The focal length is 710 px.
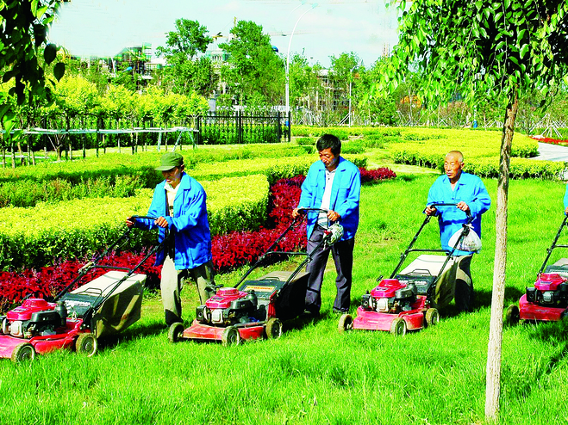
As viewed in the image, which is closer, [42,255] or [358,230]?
[42,255]

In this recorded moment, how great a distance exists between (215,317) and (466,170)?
1542 centimetres

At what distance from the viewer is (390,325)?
625 centimetres

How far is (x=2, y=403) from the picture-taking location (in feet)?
14.4

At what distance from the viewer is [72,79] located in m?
23.0

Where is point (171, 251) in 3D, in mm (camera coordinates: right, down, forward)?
(-1026, 356, 6497)

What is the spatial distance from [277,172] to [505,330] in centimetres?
963

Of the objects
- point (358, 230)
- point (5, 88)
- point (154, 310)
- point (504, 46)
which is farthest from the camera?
point (5, 88)

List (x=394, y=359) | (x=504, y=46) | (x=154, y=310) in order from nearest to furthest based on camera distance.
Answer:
(x=504, y=46) → (x=394, y=359) → (x=154, y=310)

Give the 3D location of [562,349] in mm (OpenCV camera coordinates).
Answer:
(2168, 1071, 5511)

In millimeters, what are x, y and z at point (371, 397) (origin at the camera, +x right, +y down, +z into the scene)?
(558, 1173, 4510)

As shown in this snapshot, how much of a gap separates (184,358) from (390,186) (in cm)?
1220

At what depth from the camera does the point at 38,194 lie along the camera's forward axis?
11.4 metres

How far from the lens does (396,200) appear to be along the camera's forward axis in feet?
49.3

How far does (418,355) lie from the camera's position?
5.37 meters

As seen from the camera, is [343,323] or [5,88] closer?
[343,323]

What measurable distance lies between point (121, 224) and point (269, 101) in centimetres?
5813

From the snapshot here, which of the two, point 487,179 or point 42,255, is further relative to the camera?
point 487,179

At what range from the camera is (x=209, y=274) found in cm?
662

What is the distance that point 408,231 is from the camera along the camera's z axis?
12.7 metres

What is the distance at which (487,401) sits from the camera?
4228 mm

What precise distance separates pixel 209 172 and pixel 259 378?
35.2 feet

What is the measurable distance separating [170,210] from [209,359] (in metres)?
1.65
